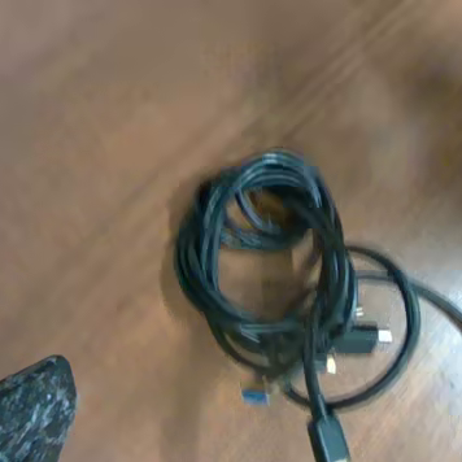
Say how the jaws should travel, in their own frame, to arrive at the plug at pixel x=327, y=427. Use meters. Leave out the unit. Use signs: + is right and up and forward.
(0.019, -0.080, 0.053)
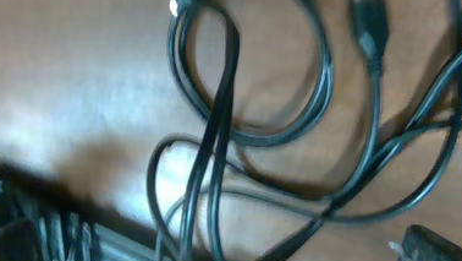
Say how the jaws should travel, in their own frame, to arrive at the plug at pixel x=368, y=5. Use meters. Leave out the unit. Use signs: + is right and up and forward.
(0.084, 0.024, 0.162)
